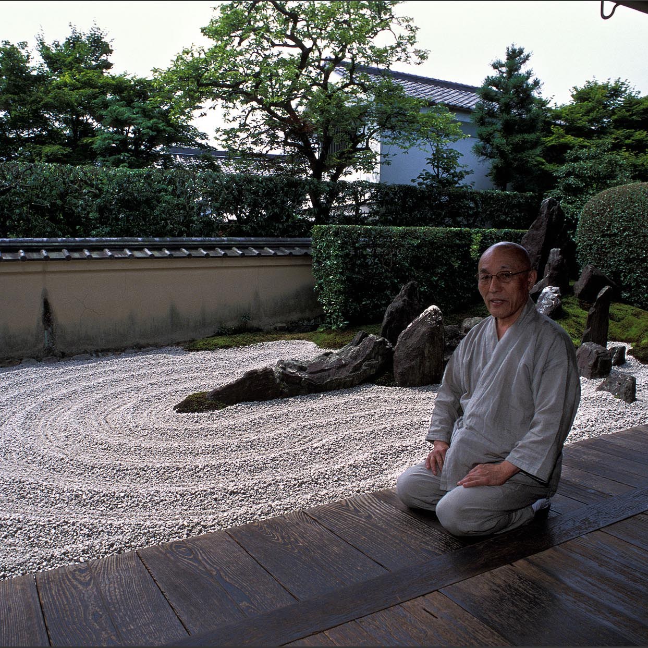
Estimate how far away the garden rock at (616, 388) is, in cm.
442.6
